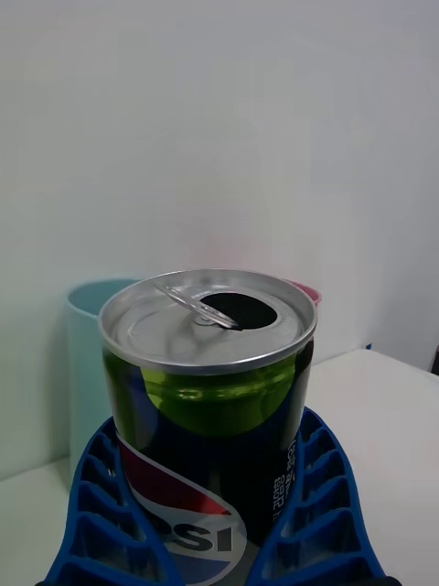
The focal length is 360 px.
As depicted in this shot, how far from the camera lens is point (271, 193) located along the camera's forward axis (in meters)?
0.556

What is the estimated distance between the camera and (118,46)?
0.360 meters

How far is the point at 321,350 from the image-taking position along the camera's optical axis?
31.61 inches

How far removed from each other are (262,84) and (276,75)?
31 millimetres

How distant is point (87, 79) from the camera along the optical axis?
0.351 m

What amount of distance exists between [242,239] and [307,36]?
0.301 m

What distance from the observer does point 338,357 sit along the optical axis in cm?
86.4

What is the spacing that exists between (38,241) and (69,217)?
0.040m

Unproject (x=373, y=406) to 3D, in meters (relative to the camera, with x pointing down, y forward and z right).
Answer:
(0.206, 0.656, 0.285)

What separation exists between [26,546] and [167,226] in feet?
1.195

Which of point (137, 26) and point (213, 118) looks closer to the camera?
point (137, 26)

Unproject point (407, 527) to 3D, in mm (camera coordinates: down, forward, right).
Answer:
(263, 402, 214)

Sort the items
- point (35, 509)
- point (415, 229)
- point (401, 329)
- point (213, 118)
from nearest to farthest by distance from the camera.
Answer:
1. point (35, 509)
2. point (213, 118)
3. point (415, 229)
4. point (401, 329)

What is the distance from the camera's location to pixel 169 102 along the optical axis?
1.346ft

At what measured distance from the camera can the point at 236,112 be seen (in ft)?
1.550

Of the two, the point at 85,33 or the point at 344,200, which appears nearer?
the point at 85,33

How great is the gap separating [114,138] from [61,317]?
204 millimetres

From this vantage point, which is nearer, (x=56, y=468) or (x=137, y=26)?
(x=137, y=26)

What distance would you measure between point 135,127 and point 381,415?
0.598 meters

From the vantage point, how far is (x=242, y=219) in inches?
21.07

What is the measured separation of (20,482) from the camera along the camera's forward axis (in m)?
0.406

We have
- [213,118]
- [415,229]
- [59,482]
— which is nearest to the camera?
[59,482]

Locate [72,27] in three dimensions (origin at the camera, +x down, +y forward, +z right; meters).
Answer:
(-0.248, 0.331, -0.135)
